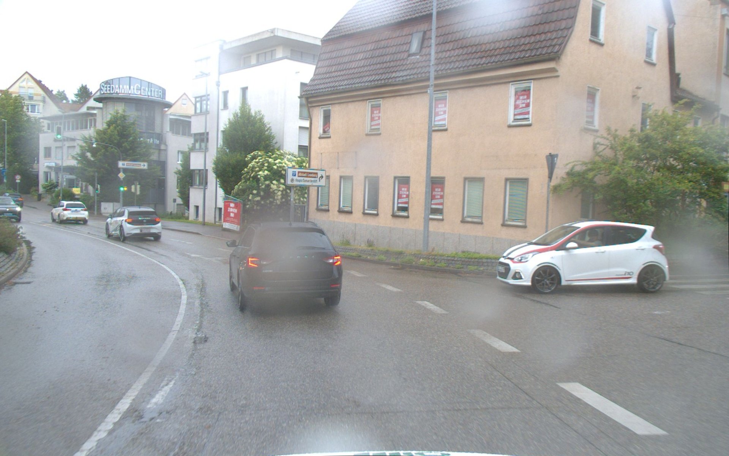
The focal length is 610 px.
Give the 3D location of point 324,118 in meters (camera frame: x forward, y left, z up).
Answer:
(28.32, 2.14, 4.64)

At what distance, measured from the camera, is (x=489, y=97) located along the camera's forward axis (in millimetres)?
21192

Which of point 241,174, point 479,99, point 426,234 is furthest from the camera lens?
point 241,174

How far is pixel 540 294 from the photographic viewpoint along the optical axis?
12908 millimetres

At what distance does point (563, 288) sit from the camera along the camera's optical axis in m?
13.8

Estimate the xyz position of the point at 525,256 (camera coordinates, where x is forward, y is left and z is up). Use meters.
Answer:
(13.30, -3.37, -0.66)

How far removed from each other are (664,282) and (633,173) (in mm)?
7371

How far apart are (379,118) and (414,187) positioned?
3.51 m

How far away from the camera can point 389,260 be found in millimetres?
19430

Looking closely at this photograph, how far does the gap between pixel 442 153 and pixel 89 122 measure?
218ft

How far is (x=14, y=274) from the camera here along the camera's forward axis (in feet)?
52.9

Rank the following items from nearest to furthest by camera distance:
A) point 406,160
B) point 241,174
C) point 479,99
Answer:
1. point 479,99
2. point 406,160
3. point 241,174

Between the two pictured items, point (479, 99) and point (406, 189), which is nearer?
point (479, 99)

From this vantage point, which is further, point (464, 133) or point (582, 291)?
point (464, 133)

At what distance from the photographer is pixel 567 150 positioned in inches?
770

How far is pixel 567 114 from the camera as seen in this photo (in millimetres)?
19505

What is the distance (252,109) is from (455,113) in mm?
26069

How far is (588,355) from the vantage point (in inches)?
286

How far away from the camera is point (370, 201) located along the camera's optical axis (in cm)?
2641

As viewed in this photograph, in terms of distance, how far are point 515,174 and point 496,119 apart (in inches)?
77.5

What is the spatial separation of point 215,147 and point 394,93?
28.4m

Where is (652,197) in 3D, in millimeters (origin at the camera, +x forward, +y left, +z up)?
(19471, -8963, 804)

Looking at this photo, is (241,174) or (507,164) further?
(241,174)
